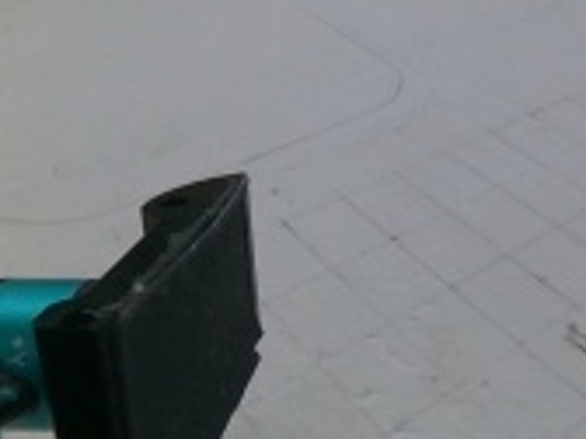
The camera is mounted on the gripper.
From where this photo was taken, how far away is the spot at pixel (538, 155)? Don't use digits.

Twenty-three centimetres.

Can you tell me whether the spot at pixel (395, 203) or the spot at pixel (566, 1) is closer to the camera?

The spot at pixel (395, 203).

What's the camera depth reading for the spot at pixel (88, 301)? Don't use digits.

Seven centimetres.

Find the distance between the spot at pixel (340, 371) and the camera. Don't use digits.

Seventeen centimetres.

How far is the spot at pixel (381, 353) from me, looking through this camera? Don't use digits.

Seventeen centimetres.

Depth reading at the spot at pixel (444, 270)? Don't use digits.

Nineteen centimetres.

